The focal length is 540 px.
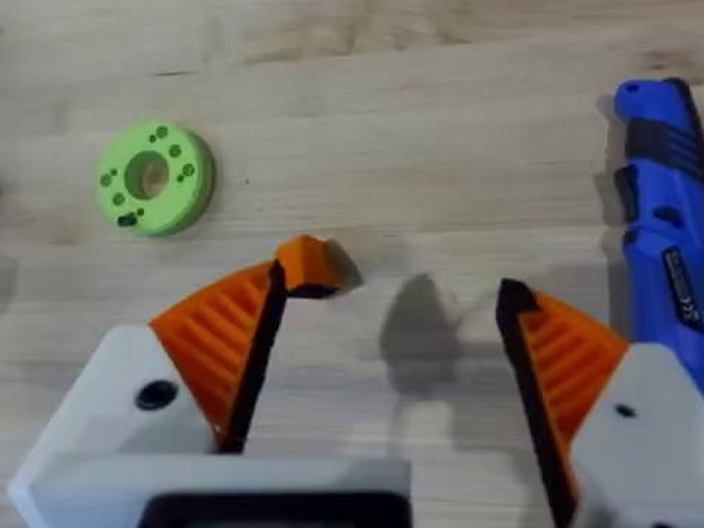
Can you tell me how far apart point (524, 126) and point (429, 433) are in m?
0.219

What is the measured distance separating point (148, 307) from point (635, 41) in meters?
0.399

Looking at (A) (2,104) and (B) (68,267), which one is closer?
(B) (68,267)

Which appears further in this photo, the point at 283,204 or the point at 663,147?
the point at 283,204

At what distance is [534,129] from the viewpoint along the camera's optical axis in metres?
0.361

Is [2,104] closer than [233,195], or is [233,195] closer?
[233,195]

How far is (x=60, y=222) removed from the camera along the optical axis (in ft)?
1.473

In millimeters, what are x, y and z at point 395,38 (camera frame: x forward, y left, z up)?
(392, -32, 166)

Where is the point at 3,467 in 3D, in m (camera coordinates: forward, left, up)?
(0.441, 0.272, -0.159)

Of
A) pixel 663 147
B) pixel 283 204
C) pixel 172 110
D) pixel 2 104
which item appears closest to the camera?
pixel 663 147

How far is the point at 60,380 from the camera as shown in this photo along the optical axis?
437mm

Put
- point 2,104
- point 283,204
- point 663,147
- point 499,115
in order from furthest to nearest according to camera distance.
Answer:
1. point 2,104
2. point 283,204
3. point 499,115
4. point 663,147

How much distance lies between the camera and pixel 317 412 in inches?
15.00

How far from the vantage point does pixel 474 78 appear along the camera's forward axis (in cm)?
37.4

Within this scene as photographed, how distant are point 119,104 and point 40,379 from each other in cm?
22.7

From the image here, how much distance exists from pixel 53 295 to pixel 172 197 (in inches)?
5.35

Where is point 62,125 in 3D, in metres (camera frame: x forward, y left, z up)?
(0.457, 0.239, 0.115)

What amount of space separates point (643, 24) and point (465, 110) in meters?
0.131

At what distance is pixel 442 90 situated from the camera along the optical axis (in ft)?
1.245

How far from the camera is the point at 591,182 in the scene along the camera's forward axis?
34.8cm

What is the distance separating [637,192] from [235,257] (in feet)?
0.912

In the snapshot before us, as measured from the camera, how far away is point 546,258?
351 millimetres

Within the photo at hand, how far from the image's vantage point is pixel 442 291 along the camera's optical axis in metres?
0.367
